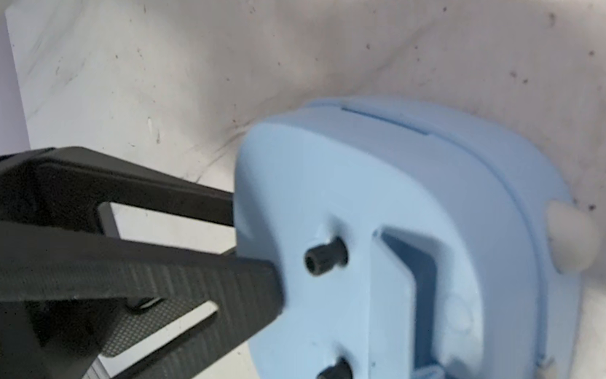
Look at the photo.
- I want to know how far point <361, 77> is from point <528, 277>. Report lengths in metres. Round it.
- Approx. 0.08 metres
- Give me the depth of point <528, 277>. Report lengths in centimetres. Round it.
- Approx. 9 centimetres
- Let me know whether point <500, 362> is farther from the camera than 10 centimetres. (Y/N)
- N
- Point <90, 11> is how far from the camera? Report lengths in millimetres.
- Approx. 336 millimetres
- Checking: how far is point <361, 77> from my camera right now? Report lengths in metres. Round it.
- Approx. 0.15 metres
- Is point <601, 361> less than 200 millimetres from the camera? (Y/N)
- Y
